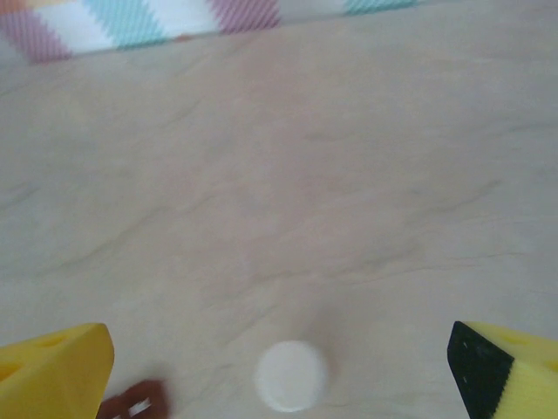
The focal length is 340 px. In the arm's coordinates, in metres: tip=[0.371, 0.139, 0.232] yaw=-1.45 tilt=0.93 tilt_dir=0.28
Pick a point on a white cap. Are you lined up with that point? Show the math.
White cap: pixel (291, 373)
Going straight down, the gripper lands at: (336, 363)
Error right in the image ≈ -0.023 m
Error up in the image ≈ -0.007 m
Image right, in the arm's axes = (cos(yaw), sin(yaw)) = (cos(-1.45), sin(-1.45)) = (0.121, -0.993)
Image up, in the arm's axes = (-sin(yaw), cos(yaw)) = (0.993, 0.121)
Move = error right · image right + error up · image up = -0.023 · (0.121, -0.993) + (-0.007) · (0.993, 0.121) = (-0.010, 0.022) m
New position = tip + move = (0.371, 0.139) + (-0.010, 0.022) = (0.361, 0.161) m
Distance to move = √((-0.010)² + 0.022²) = 0.024 m
Lined up (within 0.02 m)? 0.024 ≥ 0.02, so no
